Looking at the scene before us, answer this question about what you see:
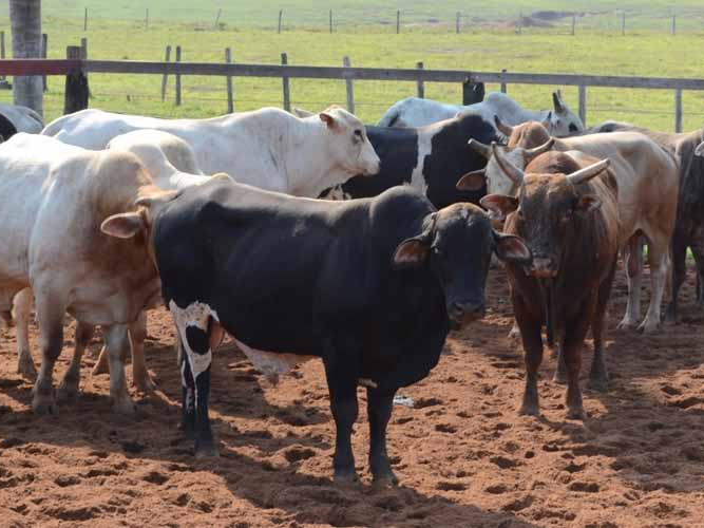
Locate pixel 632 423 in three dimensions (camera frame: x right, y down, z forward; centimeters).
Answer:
(165, 94, 793)

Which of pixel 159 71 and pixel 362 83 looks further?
pixel 362 83

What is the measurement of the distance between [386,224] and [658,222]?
4.71 meters

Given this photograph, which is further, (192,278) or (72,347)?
(72,347)

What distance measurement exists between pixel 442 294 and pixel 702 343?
442 cm

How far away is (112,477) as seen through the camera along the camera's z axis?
6.66 metres

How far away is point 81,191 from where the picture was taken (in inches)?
311

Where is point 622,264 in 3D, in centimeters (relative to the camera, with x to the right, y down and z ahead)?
(274, 1, 1366)

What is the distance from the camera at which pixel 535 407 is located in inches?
320

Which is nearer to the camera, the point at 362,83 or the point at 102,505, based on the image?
the point at 102,505

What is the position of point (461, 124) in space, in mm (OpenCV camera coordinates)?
(1000, -1274, 12280)

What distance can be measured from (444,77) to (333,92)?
17778 millimetres

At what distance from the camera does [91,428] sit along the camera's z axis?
7.66 m

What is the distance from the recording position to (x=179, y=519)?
6063mm

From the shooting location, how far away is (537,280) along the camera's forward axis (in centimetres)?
806

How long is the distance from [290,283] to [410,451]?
1299mm

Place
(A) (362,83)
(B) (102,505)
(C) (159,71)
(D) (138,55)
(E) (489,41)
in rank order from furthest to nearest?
(E) (489,41)
(D) (138,55)
(A) (362,83)
(C) (159,71)
(B) (102,505)

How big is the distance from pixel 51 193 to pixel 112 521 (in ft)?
8.51

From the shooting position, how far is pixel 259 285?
6.68 metres

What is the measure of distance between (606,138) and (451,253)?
15.1ft

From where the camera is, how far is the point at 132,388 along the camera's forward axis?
28.3ft

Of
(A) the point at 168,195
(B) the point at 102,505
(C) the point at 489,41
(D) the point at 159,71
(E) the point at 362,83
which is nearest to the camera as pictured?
(B) the point at 102,505

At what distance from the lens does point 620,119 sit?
28.6 meters
